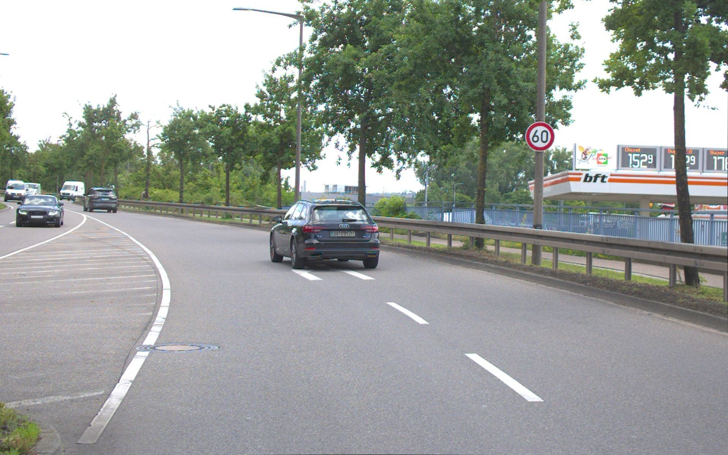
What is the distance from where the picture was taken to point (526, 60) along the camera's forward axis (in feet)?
100

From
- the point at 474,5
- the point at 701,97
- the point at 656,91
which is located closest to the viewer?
the point at 701,97

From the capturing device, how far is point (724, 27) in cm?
2005

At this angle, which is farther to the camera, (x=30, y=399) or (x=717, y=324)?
(x=717, y=324)

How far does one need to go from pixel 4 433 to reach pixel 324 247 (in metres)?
17.6

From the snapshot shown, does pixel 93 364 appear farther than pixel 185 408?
Yes

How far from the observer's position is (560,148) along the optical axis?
85.5 feet

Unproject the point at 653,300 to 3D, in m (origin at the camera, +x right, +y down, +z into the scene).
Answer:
(4.05, 1.07, 18.02)

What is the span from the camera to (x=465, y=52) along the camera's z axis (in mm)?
31098

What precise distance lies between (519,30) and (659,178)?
22.4 meters

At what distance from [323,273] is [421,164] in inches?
590

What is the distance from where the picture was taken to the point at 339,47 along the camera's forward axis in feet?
143

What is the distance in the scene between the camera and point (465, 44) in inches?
1244

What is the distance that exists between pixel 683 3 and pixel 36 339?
1030 centimetres

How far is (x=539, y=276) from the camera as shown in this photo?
23.6m

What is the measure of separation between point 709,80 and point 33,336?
1003 cm

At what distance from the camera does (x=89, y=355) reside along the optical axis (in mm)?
13363

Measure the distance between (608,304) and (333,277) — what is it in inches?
286

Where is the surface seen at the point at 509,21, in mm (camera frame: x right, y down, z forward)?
(3364, -4547, 29576)

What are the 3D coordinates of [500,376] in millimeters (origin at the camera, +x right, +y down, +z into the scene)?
(1254, 1375, 11726)

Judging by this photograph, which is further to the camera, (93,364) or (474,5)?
(474,5)

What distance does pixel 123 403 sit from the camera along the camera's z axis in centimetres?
1043

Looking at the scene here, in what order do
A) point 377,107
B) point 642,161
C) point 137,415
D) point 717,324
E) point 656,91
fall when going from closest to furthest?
point 137,415
point 717,324
point 656,91
point 377,107
point 642,161
